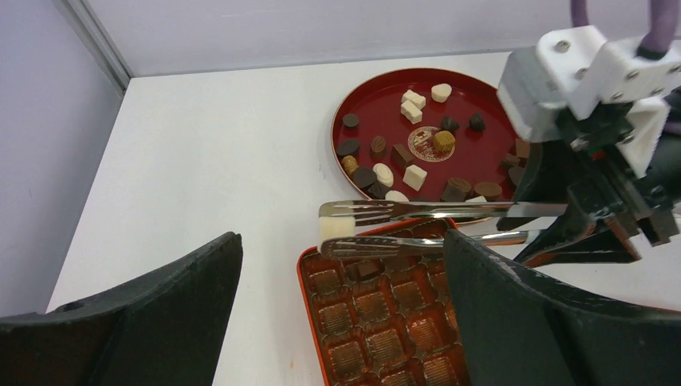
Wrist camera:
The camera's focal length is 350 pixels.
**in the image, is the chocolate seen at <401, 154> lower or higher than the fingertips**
The chocolate seen at <401, 154> is higher in the image.

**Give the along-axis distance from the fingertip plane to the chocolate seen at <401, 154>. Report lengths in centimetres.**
The along-axis distance from the fingertips to the chocolate seen at <401, 154> works out to 27.0 cm.

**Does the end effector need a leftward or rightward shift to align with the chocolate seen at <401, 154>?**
The lateral correction needed for the chocolate seen at <401, 154> is to the right.

